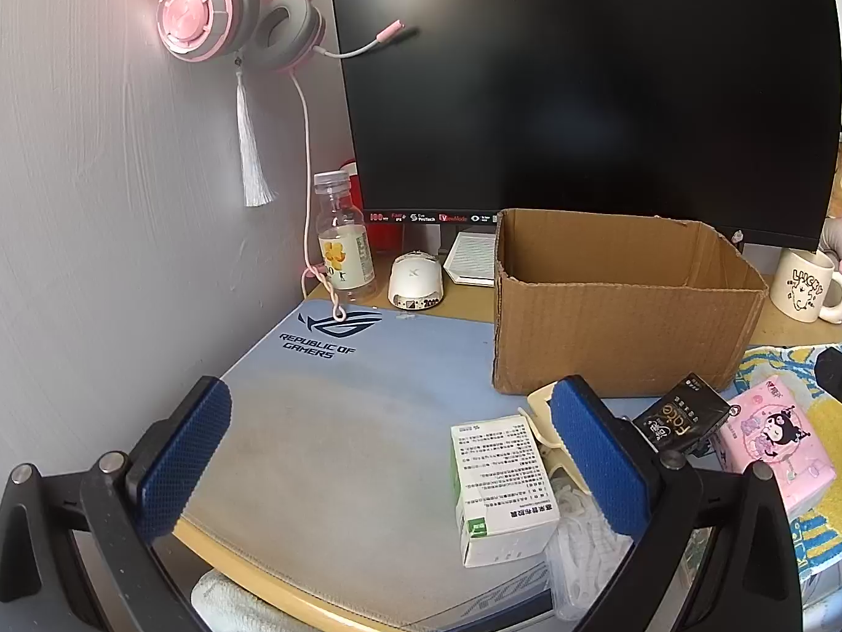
> Suppose the camera were aimed squarely at the dark monitor. Which way, right or left, should it pan to center the white mouse?
left
> Splitting the picture with one vertical line so the dark monitor and the white mouse land on different sides, which side gets the dark monitor: left or right?
right
> Trimming the image upward from its lower edge, which of the black packet near (692, 410) or the white mouse is the first to be trimmed off?
the black packet
> Which is safer from a crop that removes the bottom part of the photo, the dark monitor or the black packet near (692, 410)?
the dark monitor
